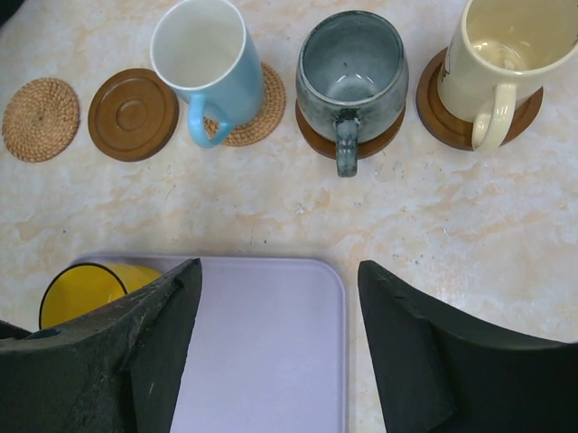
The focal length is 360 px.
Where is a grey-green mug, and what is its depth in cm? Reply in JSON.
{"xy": [352, 67], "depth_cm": 34.3}
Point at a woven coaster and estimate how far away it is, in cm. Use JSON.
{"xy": [41, 119], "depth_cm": 42.9}
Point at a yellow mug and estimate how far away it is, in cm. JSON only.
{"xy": [85, 286], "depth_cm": 32.1}
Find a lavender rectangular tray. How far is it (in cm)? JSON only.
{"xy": [265, 372], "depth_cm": 33.9}
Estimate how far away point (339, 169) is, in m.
0.284
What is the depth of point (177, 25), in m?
0.298
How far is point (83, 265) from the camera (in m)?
0.301
